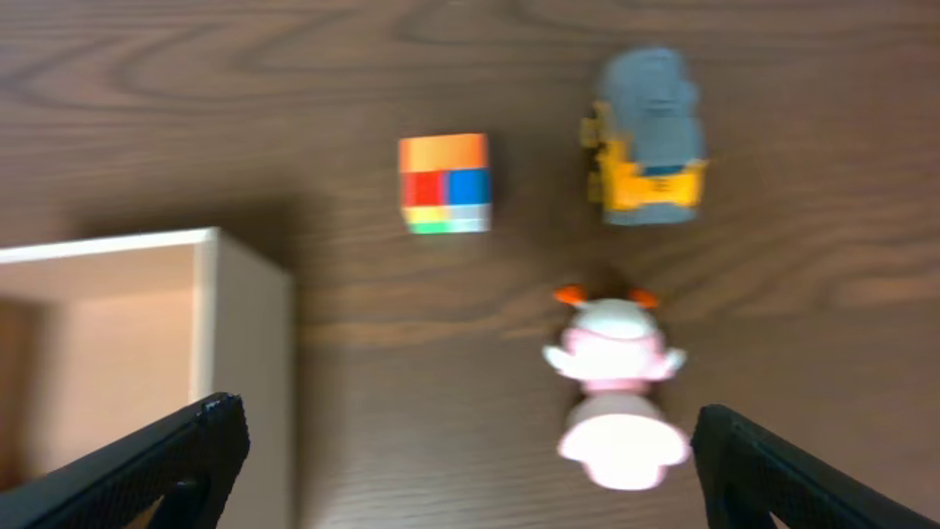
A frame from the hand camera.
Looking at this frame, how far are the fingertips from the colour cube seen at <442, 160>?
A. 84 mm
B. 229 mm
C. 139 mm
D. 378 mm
B.
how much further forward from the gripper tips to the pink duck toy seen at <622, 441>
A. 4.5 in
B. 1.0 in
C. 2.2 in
A.
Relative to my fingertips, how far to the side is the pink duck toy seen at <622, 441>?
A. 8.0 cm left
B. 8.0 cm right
B.
